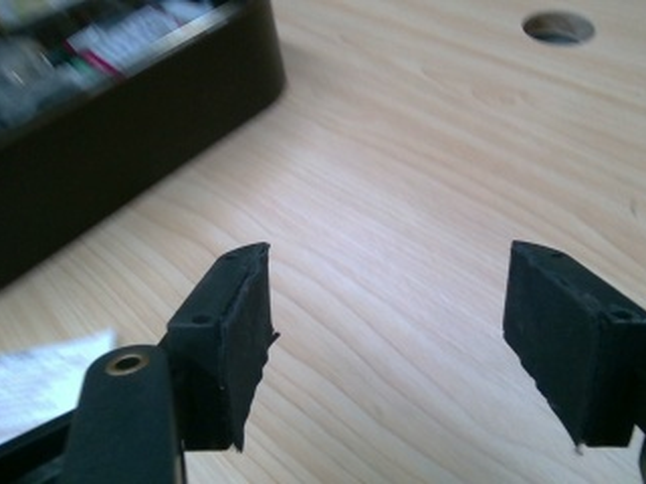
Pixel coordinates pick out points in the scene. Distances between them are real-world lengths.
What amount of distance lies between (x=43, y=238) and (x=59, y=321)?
43 mm

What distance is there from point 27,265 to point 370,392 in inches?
6.94

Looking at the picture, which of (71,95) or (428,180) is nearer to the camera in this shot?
(71,95)

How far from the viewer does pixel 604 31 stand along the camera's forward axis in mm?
301

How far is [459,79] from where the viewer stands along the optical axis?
0.284 m

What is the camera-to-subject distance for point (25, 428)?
0.177 meters

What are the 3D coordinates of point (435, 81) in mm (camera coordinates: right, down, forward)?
(75, -106, 285)

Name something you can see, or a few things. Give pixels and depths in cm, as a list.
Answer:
- white packet (15, 388): 18.8 cm
- tin (93, 152): 21.6 cm

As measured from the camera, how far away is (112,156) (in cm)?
22.4

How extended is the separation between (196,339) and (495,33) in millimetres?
331

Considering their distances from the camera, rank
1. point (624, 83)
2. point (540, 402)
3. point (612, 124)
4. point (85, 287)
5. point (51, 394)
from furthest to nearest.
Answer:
point (624, 83) > point (612, 124) > point (85, 287) > point (51, 394) > point (540, 402)

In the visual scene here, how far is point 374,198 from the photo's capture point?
22.9 centimetres

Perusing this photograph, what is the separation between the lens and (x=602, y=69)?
27.4 cm

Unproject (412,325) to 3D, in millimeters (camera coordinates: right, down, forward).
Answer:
(38, 35, 183)

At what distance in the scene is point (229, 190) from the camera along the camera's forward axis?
0.803ft

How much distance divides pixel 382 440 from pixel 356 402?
17 mm

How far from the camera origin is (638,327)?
6.4cm

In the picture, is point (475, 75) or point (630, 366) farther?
point (475, 75)
